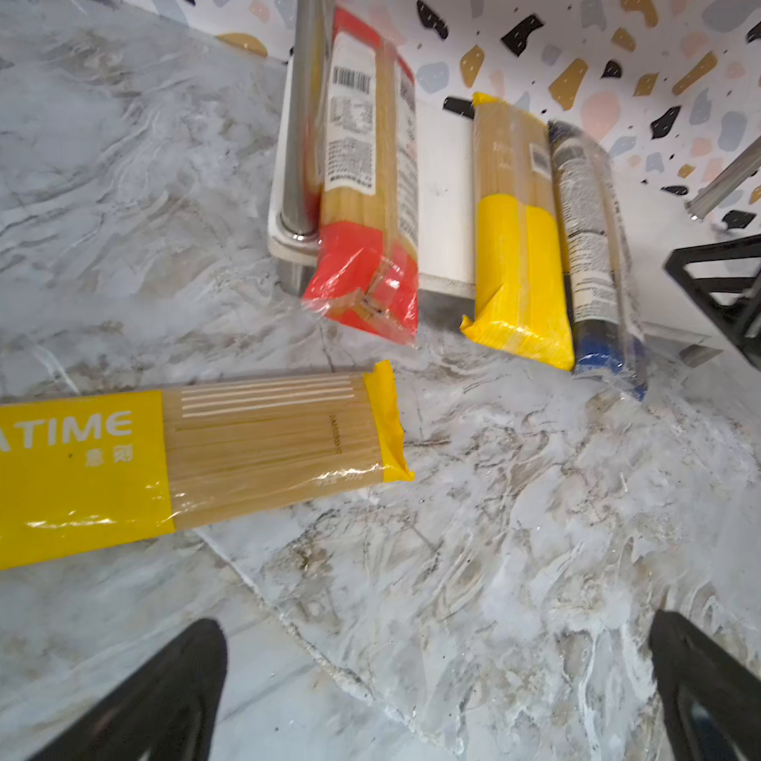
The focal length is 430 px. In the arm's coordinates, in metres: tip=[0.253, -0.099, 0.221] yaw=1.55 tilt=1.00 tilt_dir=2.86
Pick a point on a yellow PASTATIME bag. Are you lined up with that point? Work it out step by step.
Yellow PASTATIME bag: at (102, 467)
Going straight down, the gripper lands at: (311, 647)
Error right in the picture ≈ -0.128 m
Error up in the picture ≈ 0.084 m
Picture right, in the arm's axes = (cos(yaw), sin(yaw)) = (cos(1.55), sin(1.55)) = (0.021, 1.000)
Picture up, in the arm's axes = (-sin(yaw), cos(yaw)) = (-1.000, 0.021)
Move = error right * picture right + error up * picture up = -0.128 * (0.021, 1.000) + 0.084 * (-1.000, 0.021) = (-0.087, -0.126) m
New position = tip + move = (0.253, -0.099) + (-0.087, -0.126) = (0.166, -0.225) m
Length of the move = sqrt((-0.087)^2 + (-0.126)^2) = 0.153 m
Lined up (within 0.02 m)? 0.153 >= 0.02, so no
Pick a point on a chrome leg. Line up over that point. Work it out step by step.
Chrome leg: at (300, 132)
Going straight down, the gripper lands at: (311, 647)
Error right in the picture ≈ -0.056 m
Error up in the picture ≈ 0.233 m
Picture right, in the arm's axes = (cos(yaw), sin(yaw)) = (cos(1.55), sin(1.55)) = (0.021, 1.000)
Picture up, in the arm's axes = (-sin(yaw), cos(yaw)) = (-1.000, 0.021)
Move = error right * picture right + error up * picture up = -0.056 * (0.021, 1.000) + 0.233 * (-1.000, 0.021) = (-0.234, -0.051) m
New position = tip + move = (0.253, -0.099) + (-0.234, -0.051) = (0.019, -0.150) m
Length of the move = sqrt((-0.234)^2 + (-0.051)^2) = 0.239 m
Lined up already (within 0.02 m)? 0.239 >= 0.02, so no
